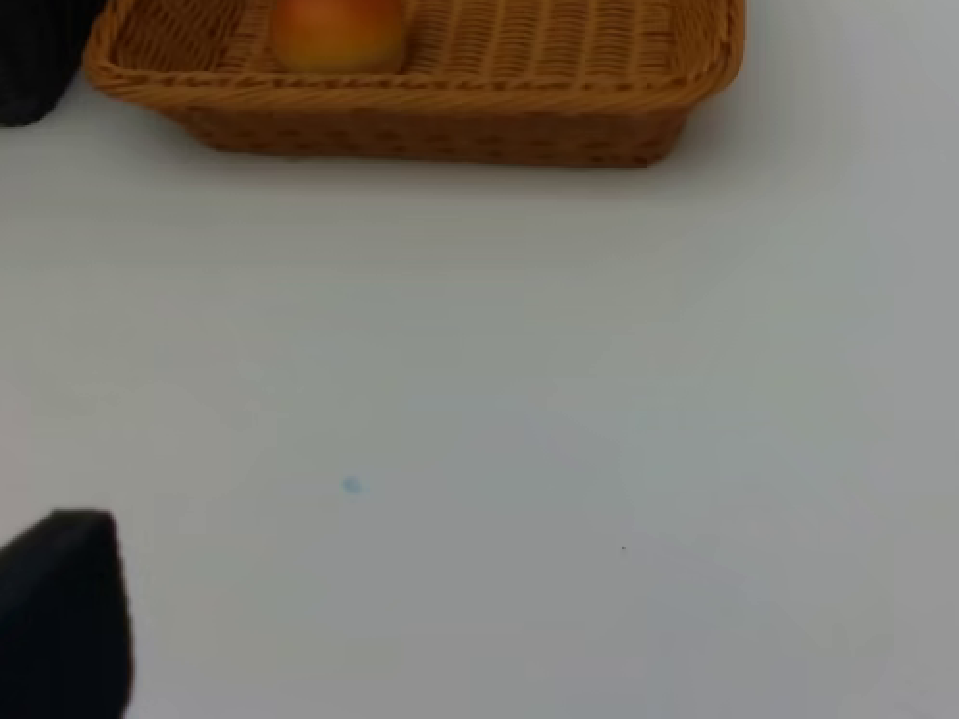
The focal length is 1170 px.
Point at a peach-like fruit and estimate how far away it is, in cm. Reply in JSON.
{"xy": [337, 16], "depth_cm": 56.3}
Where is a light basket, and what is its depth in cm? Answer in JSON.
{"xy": [468, 126], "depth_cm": 53.7}
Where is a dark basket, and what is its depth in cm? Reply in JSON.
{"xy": [4, 8], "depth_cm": 54.2}
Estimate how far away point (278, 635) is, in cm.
40.7
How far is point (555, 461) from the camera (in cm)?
45.2
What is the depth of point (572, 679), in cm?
39.2
